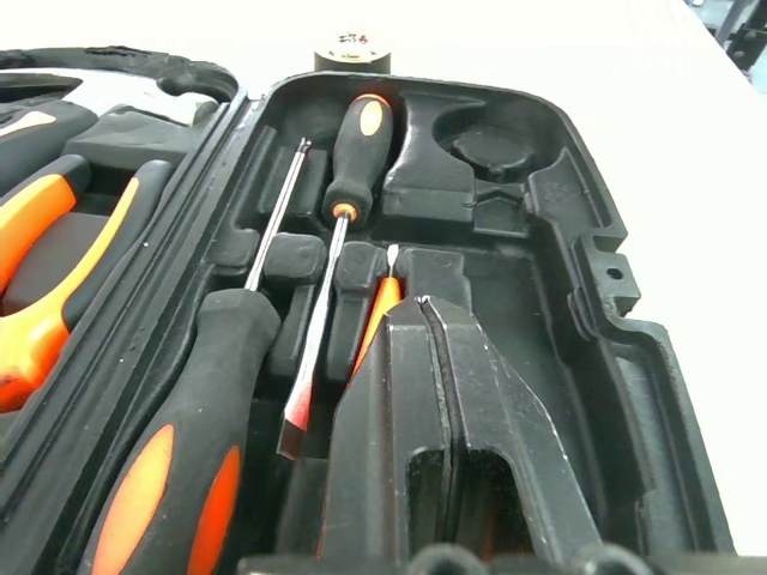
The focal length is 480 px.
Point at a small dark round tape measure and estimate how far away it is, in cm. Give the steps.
Pixel: (352, 53)
Opposite edges: (315, 50), (390, 54)
Span in the image = √((390 - 315)² + (54 - 50)²) = 75 px
True span ≈ 4.4 cm
Depth = focal length × true span / span in the image = 480 × 4.4 / 75 = 28.2 cm
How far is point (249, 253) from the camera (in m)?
0.149
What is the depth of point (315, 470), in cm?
11.1
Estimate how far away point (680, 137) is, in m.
0.257
